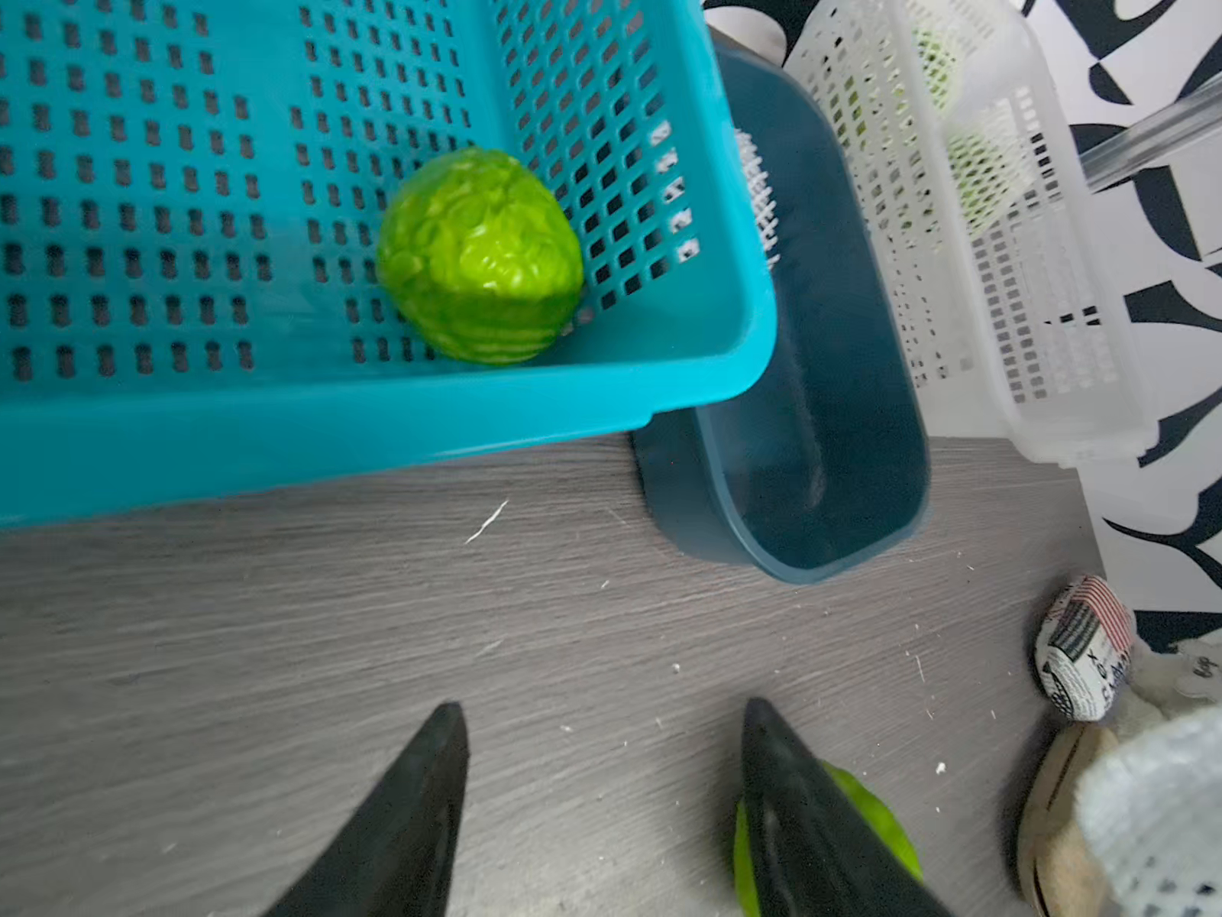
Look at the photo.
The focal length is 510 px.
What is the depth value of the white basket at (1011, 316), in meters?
0.435 m
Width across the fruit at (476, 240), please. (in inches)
2.5 in
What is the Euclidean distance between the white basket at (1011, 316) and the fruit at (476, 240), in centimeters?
48.0 cm
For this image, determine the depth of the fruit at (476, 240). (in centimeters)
15.9 cm
